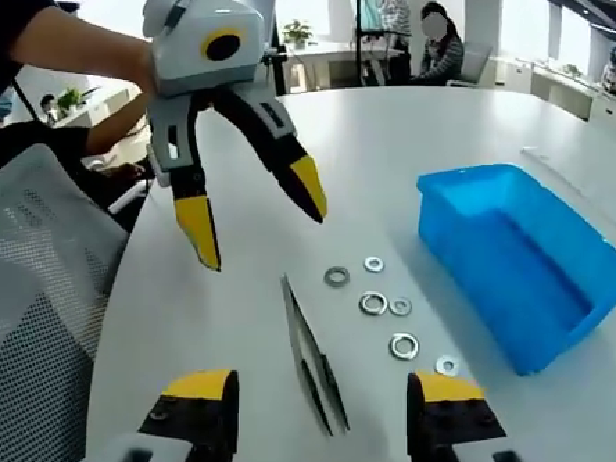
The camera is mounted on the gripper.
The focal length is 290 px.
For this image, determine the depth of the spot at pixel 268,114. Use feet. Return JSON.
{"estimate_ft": 0.7}
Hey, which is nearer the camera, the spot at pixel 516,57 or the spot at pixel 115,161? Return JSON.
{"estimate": "spot at pixel 115,161"}
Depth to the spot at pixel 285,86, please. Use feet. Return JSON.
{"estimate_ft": 3.1}
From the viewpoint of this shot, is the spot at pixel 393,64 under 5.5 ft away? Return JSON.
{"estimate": false}
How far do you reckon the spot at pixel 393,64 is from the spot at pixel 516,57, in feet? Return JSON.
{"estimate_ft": 10.6}
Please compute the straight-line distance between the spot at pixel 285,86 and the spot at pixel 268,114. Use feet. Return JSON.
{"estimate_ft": 2.7}
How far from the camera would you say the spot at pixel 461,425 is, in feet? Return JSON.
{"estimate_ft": 0.2}
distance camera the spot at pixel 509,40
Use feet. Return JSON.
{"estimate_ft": 10.1}
